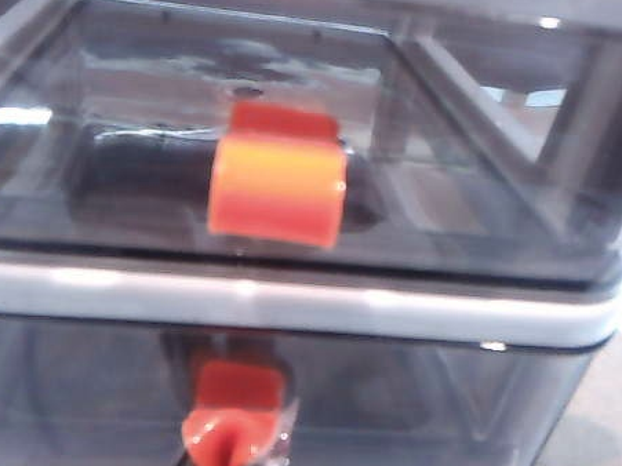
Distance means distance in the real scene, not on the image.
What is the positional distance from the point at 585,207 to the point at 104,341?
0.247 feet

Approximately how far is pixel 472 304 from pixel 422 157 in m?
0.025

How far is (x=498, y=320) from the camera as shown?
3.96 inches

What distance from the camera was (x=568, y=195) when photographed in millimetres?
94

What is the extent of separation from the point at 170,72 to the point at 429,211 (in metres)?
0.042

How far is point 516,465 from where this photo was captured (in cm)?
12.3

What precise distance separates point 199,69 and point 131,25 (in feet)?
0.033

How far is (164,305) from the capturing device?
0.302 ft

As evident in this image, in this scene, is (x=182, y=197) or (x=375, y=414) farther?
(x=375, y=414)

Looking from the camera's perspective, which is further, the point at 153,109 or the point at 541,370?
the point at 541,370

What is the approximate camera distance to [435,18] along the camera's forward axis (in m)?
0.077

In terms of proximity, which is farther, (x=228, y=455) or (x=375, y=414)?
(x=375, y=414)

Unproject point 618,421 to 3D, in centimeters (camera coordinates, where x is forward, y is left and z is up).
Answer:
(16.5, -7.8, -4.8)

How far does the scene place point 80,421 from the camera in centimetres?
10.6

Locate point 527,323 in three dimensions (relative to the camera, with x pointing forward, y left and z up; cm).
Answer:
(10.2, -3.4, -1.4)

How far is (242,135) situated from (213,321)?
0.032 metres

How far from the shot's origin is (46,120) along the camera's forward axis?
0.081 metres

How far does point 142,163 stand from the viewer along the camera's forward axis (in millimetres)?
85

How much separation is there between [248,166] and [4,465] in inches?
3.08

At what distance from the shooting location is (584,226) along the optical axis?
0.097 metres

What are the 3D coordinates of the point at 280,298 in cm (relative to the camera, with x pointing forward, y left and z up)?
(9.3, 0.5, -1.0)
